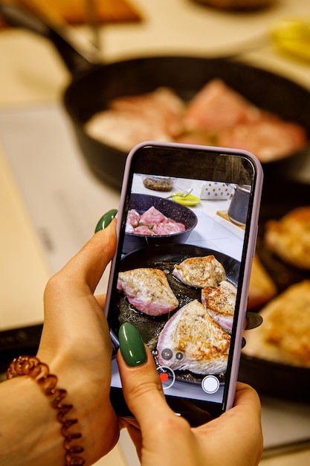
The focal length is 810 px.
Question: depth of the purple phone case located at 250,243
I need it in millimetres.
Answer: 425 mm.

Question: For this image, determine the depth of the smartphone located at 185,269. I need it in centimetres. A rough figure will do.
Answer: 43 cm.

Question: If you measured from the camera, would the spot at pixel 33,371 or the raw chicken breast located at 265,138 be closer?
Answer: The spot at pixel 33,371.

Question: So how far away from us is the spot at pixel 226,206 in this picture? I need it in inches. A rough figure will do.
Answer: 17 in.

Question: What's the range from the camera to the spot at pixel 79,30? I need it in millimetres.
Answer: 1090 mm.

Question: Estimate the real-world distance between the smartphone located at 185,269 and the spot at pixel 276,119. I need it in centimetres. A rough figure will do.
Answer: 51 cm.

